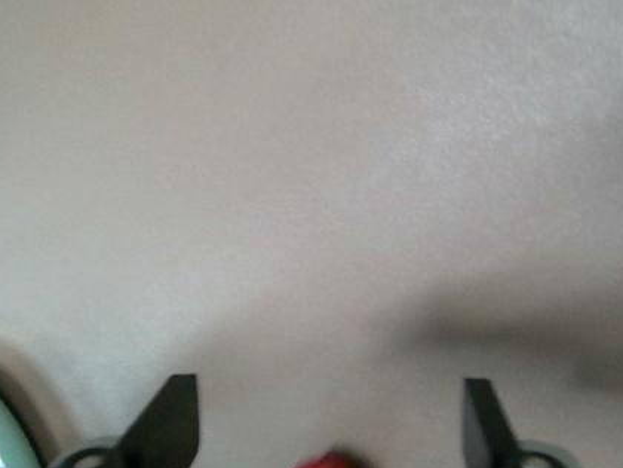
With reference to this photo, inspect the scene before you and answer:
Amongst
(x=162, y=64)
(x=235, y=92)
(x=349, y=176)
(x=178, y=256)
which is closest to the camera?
(x=349, y=176)

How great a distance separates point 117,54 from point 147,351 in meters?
0.150

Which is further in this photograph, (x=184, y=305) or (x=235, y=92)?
(x=184, y=305)

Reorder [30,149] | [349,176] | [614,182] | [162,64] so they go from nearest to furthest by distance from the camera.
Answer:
1. [614,182]
2. [349,176]
3. [162,64]
4. [30,149]

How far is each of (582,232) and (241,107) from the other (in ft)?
0.458

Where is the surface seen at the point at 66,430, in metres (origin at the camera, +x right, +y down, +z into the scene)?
(-0.153, 0.122, 0.387)

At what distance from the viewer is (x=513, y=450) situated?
0.382ft

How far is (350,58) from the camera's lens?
19.9 centimetres

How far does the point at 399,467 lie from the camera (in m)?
0.229

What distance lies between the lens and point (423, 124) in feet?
0.617

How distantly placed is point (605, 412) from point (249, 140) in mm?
162

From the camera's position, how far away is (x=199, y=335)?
0.285m

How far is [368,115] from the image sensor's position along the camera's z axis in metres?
0.200

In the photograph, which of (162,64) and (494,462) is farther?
(162,64)

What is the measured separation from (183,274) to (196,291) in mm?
11

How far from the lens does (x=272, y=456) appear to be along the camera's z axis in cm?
27.3

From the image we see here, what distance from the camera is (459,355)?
0.201 meters

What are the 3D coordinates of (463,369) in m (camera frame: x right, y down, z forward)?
(0.054, 0.047, 0.201)

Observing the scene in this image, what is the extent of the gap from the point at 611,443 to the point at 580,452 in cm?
1.1

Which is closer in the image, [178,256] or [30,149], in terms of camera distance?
[178,256]

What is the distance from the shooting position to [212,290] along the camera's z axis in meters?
0.272

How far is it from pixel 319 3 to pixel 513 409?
0.157m

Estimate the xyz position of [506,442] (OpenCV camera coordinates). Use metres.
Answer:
(0.041, 0.044, 0.120)
